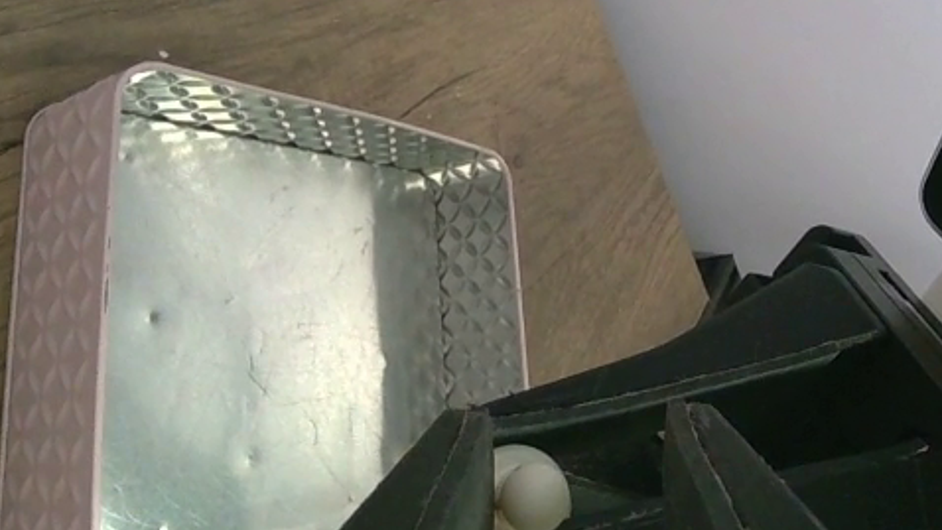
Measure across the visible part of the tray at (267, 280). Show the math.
Actual span ≈ 18.1 cm
Opposite edges: (11, 343), (524, 380)
Apparent span = sqrt((524 - 11)^2 + (380 - 343)^2) = 514 px
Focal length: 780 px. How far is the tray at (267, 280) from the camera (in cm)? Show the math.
Distance from the camera = focal length * actual span / apparent span = 780 * 18.1 / 514 = 27.5 cm
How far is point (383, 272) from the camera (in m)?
0.33
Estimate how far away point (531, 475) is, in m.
0.10
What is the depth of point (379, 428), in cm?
31.0
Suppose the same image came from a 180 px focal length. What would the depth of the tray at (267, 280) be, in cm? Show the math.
Distance from the camera = focal length * actual span / apparent span = 180 * 18.1 / 514 = 6.3 cm
